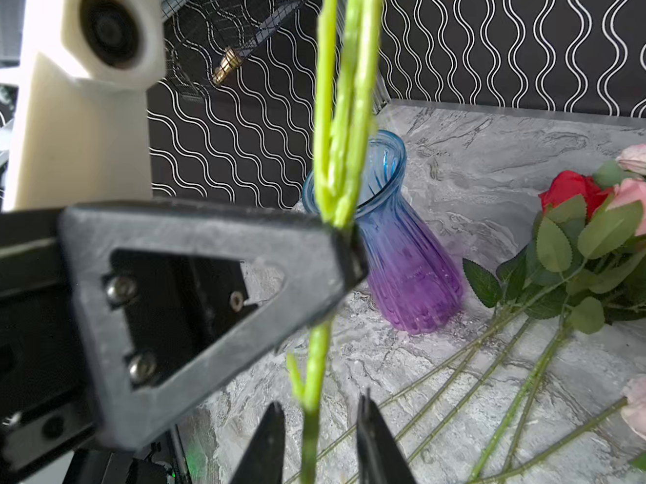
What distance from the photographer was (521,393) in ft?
1.03

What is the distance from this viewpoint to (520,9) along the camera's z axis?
457mm

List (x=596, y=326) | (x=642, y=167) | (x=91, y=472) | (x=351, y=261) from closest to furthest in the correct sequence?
(x=351, y=261) < (x=596, y=326) < (x=642, y=167) < (x=91, y=472)

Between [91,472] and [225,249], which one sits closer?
[225,249]

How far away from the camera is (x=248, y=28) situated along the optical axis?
0.59m

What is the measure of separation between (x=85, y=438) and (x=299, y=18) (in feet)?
2.36

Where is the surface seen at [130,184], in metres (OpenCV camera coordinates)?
(-0.074, -0.021, 0.124)

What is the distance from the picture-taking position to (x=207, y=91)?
0.59m

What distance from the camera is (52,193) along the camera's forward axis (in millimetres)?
107

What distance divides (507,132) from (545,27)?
0.14m

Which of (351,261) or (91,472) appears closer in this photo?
(351,261)

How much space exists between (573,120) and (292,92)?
0.50m

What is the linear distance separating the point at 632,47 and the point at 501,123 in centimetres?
16.7

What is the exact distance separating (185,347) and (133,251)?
3.3 cm

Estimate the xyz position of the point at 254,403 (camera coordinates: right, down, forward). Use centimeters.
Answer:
(-9.7, 21.4, 46.9)

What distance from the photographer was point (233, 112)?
0.63 m

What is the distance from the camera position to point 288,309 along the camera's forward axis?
0.244 feet

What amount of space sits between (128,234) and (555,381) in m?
0.38

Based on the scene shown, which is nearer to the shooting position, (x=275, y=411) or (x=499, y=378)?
(x=275, y=411)

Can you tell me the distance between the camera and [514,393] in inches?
12.84

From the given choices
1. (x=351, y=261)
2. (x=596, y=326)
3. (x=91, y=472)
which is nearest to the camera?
(x=351, y=261)

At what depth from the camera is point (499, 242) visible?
1.381 feet

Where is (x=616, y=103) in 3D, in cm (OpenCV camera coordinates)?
(40.8, -18.2, 45.2)
